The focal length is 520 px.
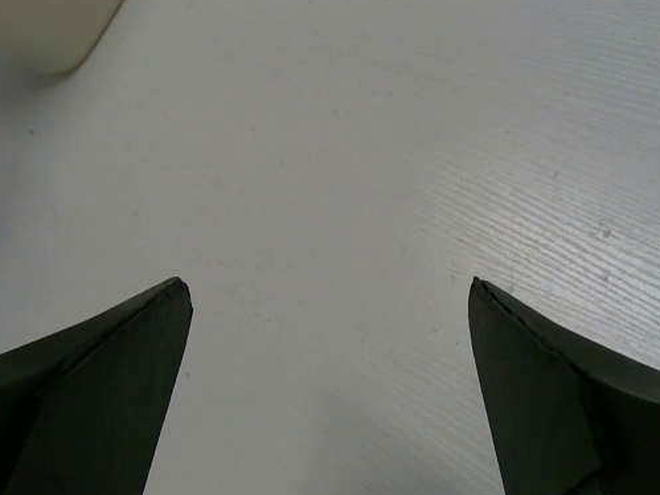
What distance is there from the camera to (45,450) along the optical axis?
83mm

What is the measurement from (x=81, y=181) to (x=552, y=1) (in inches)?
15.93

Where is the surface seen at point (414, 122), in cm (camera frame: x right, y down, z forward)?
(5.3, -7.9, 32.3)

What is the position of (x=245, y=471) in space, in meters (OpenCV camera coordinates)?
(-0.051, 0.136, 0.319)

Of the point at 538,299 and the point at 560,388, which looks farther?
the point at 538,299

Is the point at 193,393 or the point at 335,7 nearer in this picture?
the point at 193,393

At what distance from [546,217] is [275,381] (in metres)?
0.187

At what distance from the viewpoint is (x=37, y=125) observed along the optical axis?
1.735 feet

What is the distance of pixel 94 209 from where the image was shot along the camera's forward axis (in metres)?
0.451

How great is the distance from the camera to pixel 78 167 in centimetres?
47.8

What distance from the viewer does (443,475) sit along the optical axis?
10.38 inches

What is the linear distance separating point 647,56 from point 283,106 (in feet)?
0.762

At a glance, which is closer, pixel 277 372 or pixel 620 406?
pixel 620 406

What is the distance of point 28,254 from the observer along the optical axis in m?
0.480

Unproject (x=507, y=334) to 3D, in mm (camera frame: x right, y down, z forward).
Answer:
(39, 19, 113)

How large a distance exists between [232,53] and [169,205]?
0.133 meters

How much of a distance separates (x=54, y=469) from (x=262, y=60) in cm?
36.3

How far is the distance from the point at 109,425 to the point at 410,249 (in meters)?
0.222

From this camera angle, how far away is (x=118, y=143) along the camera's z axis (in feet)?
1.503

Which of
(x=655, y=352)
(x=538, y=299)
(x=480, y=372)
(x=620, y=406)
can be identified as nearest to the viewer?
(x=620, y=406)

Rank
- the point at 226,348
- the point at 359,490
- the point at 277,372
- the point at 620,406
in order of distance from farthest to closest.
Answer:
the point at 226,348 > the point at 277,372 > the point at 359,490 > the point at 620,406

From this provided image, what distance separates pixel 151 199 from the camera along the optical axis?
1.378 ft

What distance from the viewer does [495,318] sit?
0.403 ft
